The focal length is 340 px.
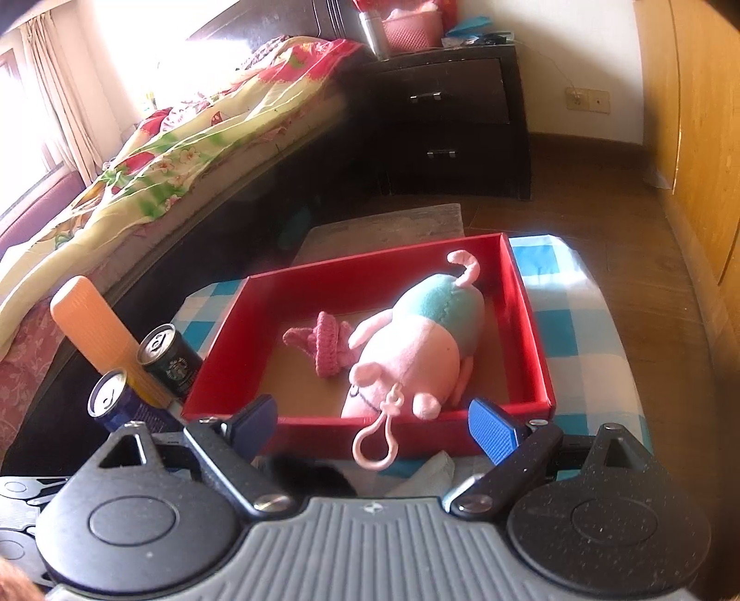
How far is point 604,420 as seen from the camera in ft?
0.712

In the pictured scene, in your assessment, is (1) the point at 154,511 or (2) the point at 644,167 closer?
(1) the point at 154,511

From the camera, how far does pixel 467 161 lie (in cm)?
92.4

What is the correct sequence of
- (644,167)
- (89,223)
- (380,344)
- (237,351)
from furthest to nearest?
1. (644,167)
2. (89,223)
3. (237,351)
4. (380,344)

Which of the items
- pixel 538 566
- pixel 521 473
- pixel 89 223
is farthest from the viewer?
pixel 89 223

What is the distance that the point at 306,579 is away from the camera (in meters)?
0.039

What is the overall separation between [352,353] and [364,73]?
3.068ft

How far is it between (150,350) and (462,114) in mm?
926

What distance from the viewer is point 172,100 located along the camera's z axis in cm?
151.4

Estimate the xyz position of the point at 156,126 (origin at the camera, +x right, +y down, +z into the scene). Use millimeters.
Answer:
(-998, -891, 1167)

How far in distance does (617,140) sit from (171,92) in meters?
2.318

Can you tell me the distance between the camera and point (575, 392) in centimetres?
24.1

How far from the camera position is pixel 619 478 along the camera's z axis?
5.4 centimetres

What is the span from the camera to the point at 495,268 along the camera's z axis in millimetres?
316

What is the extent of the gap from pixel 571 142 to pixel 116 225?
1375mm

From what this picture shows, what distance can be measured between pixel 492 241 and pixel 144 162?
2.865 ft

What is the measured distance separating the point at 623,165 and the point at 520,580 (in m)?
1.408

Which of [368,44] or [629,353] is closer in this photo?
[629,353]

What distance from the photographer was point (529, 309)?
22.6 centimetres

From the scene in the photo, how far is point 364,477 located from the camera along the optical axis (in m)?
0.247

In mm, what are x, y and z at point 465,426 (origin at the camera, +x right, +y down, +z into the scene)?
(55, 63, 194)

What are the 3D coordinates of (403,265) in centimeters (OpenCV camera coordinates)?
(2.9, -5.3, 33.1)

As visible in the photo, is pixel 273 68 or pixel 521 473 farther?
pixel 273 68
